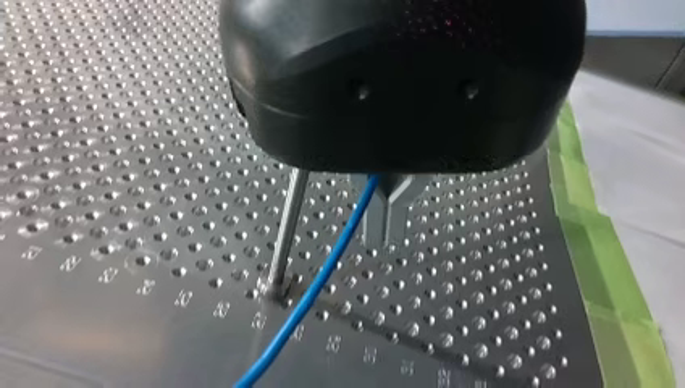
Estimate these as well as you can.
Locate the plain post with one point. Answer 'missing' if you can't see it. [285, 235]
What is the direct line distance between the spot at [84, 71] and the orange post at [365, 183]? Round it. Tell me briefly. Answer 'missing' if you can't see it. missing
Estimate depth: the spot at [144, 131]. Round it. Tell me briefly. The camera is 0.35 m from the spot at [144, 131].
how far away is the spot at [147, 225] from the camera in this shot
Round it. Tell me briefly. The depth is 0.28 m.
